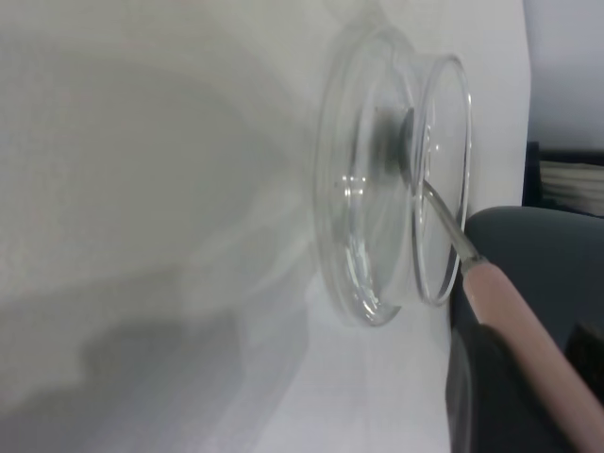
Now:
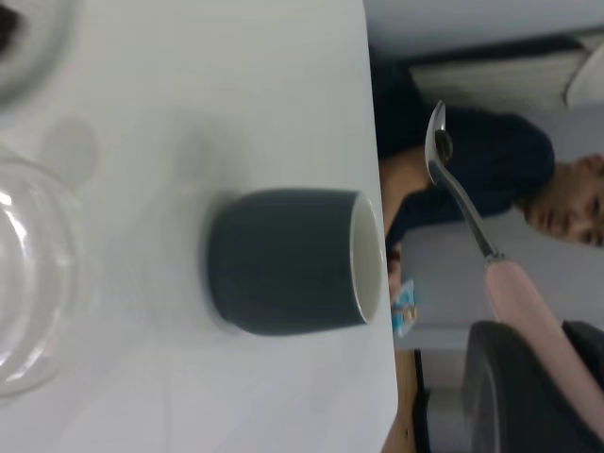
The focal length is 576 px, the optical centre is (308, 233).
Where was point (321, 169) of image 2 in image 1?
hidden
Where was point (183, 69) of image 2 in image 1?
[469, 69]
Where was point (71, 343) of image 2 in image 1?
[391, 281]
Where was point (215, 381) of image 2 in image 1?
[437, 386]
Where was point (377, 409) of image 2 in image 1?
out of view
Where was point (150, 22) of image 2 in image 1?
[463, 15]
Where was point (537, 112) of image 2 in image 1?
out of view
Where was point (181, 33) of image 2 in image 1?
[472, 36]
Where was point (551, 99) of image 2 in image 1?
out of view
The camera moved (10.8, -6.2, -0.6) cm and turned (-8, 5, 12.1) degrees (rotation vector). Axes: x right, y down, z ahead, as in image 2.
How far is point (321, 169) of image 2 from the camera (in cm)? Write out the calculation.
Match in image 1: hidden, so can't triangulate
Estimated depth ≈ 56.9 cm
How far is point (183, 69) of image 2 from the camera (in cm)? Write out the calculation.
Match in image 1: (469, 69)
Lens distortion: small
With the camera's turn undone = (469, 69) rotated by (8, -5, -12.1) degrees = (376, -44)
Shift in x = 376 - 183 = 193 px
Pixels from centre = 376 - 308 = 68 px
Depth = (focal length · move right - pixels from centre · move ahead) / shift = (576 · 10.8 - 68 · (-0.6)) / 193 = (6220.8 - (-40.8)) / 193 = 6261.6 / 193 = 32.4 cm
